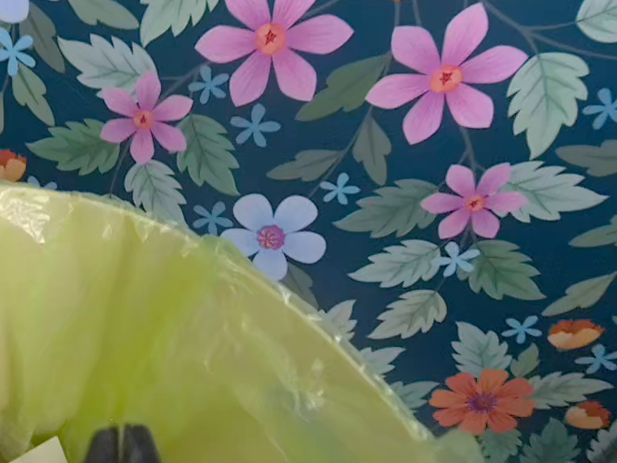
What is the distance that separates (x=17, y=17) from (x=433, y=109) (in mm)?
308

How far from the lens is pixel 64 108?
15.03 inches

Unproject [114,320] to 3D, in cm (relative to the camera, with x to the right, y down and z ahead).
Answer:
(-8.5, 3.8, 23.3)

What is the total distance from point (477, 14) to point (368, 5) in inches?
2.75

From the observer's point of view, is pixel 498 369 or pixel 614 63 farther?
pixel 498 369

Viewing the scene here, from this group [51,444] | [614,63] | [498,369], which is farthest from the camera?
[498,369]

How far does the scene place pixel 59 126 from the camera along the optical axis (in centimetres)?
38.9

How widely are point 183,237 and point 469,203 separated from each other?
0.317 metres

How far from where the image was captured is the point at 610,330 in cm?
57.4

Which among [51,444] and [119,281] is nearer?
[119,281]

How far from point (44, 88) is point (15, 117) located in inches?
1.42

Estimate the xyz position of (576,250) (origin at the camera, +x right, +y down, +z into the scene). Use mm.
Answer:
(195, 8, 520)

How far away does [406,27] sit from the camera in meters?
0.391

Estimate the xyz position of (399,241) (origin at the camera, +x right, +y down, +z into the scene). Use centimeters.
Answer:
(6.6, 0.5, 49.6)

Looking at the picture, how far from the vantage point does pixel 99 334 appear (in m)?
0.238

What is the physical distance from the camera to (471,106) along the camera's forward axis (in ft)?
1.421

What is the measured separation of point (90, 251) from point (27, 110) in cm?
22.8

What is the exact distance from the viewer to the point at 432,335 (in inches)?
22.05

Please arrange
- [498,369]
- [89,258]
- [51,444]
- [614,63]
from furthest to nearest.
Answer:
[498,369] → [614,63] → [51,444] → [89,258]

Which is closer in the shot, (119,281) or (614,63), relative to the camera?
(119,281)

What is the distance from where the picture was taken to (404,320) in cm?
54.7

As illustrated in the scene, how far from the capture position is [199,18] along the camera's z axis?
1.189 feet

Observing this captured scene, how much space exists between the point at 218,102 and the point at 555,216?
0.889 ft
